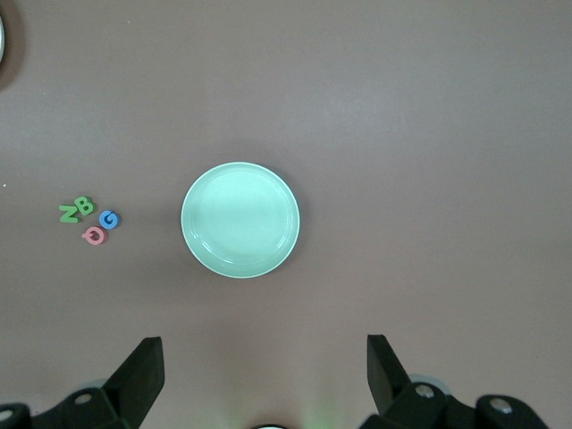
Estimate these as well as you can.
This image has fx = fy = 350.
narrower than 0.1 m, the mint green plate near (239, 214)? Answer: nope
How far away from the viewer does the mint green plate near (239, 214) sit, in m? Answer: 0.599
